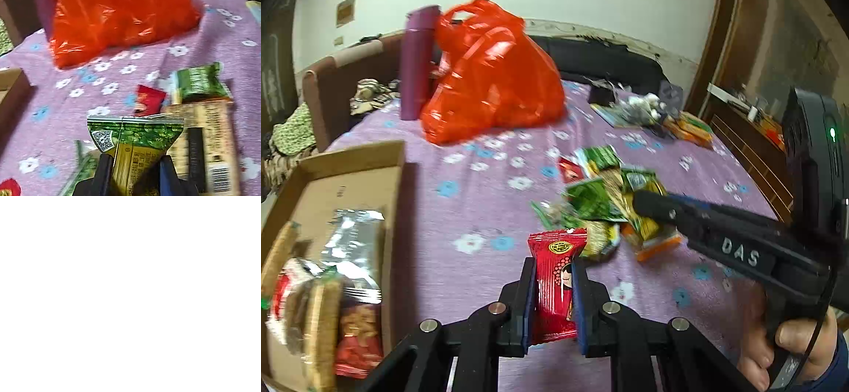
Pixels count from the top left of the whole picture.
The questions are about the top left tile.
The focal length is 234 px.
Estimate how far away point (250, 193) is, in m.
0.150
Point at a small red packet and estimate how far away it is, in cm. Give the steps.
Position in the image: (149, 100)
Endpoints: (135, 100), (163, 102)
Apparent size = sqrt((163 - 135)^2 + (102 - 100)^2) = 28 px
Physical size ≈ 2.8 cm
Depth = focal length * physical size / apparent size = 234 * 2.8 / 28 = 23.4 cm
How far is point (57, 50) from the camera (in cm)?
36.2
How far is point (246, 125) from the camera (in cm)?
19.5
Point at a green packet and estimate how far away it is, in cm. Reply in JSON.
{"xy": [199, 81], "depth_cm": 21.7}
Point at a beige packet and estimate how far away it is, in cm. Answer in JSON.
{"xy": [212, 142], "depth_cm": 17.4}
